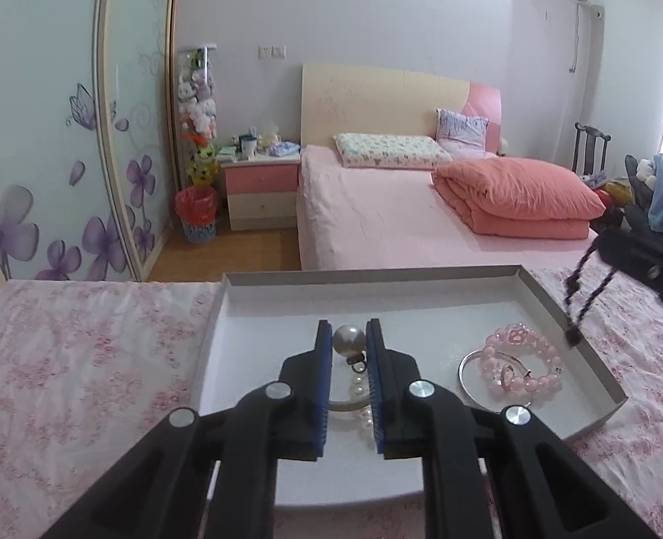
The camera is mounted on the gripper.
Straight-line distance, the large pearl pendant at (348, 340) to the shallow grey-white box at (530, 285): 11 inches.
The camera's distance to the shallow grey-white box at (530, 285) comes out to 12 inches.
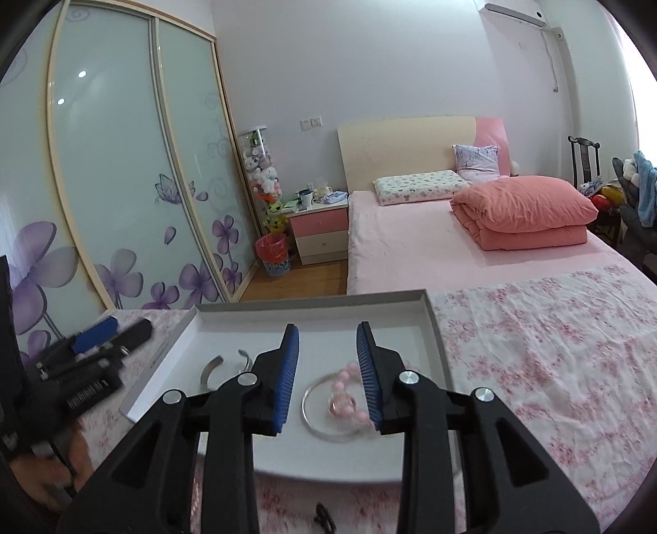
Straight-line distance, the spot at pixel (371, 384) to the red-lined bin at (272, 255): 75 inches.
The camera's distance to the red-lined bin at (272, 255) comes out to 76 inches.
